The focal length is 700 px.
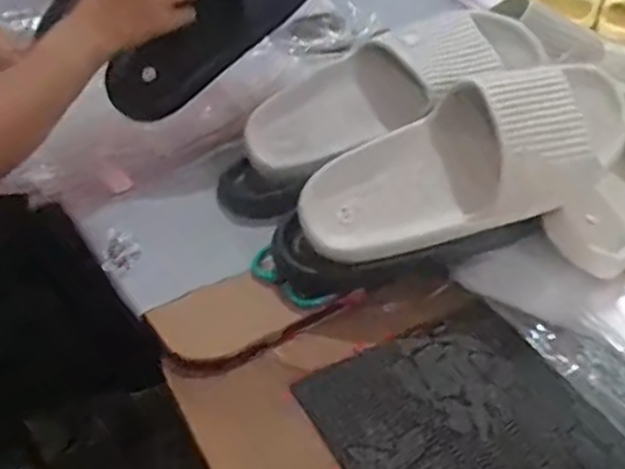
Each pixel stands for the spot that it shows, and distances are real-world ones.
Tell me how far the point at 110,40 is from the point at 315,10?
0.384 metres

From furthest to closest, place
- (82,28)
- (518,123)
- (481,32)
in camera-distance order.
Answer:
(481,32) > (82,28) > (518,123)

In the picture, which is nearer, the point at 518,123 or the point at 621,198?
the point at 518,123

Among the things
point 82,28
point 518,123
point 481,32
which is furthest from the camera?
point 481,32

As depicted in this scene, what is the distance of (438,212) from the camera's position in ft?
1.779

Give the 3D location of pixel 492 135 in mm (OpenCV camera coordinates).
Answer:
(130, -72, 505)

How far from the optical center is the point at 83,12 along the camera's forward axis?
0.560 metres

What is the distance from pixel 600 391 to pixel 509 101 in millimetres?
218

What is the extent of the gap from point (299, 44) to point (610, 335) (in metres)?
0.508

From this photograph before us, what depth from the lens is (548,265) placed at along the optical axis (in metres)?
0.568

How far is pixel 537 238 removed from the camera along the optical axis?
22.83 inches

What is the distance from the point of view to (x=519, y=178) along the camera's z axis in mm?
505

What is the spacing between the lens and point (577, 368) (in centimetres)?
51.1

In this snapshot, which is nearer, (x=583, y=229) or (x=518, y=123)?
(x=518, y=123)

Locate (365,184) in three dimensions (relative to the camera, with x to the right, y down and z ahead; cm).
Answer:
(4.2, -4.0, 55.5)

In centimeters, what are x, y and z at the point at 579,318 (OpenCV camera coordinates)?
(20.5, 6.4, 53.7)

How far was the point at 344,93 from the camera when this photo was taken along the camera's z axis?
64.7cm

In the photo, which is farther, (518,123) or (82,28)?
(82,28)

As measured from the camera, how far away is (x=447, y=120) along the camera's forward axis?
534 millimetres

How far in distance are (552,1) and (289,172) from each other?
1.612ft

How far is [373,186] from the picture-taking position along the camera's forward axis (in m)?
0.554

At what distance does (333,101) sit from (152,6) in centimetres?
18.2

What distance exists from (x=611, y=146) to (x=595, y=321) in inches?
5.54
